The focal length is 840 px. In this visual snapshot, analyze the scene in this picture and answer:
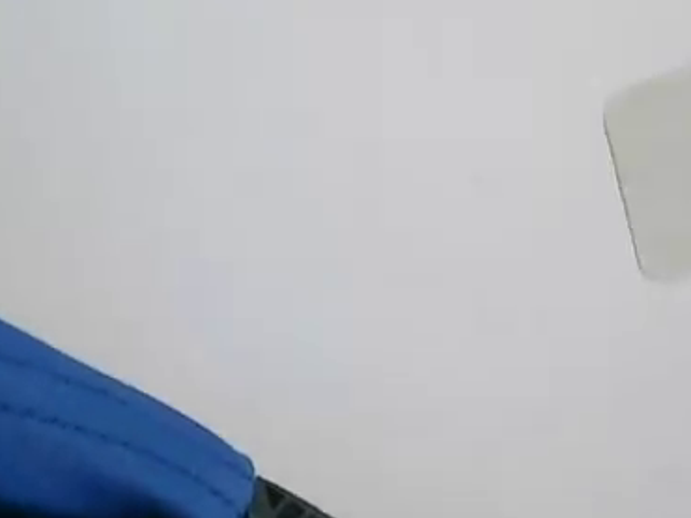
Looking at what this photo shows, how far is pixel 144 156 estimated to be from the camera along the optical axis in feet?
0.789

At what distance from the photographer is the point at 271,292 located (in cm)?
25.1

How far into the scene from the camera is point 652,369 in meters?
0.266

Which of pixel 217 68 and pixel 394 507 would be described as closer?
pixel 217 68

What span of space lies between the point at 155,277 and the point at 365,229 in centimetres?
6.3

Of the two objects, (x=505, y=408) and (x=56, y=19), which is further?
(x=505, y=408)

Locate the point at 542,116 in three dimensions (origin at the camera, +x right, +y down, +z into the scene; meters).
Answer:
(0.055, -0.040, 0.248)

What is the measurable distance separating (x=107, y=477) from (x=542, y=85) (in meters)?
0.178

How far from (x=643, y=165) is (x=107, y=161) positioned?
154 millimetres

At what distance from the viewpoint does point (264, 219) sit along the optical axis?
246 mm

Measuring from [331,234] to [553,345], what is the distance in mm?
76

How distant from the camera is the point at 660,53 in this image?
24.7cm

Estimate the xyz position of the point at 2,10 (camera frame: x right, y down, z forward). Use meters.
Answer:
(-0.093, -0.068, 0.230)

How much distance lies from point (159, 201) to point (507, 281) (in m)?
0.105

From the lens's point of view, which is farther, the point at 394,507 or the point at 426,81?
the point at 394,507

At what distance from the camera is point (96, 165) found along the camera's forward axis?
0.240 meters

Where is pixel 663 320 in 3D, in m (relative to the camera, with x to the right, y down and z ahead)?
(0.096, 0.019, 0.263)

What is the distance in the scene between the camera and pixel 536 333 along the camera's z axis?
0.852 ft

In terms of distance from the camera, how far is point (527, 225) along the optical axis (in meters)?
0.253

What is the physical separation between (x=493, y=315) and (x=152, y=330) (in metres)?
0.103

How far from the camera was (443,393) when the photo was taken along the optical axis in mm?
262
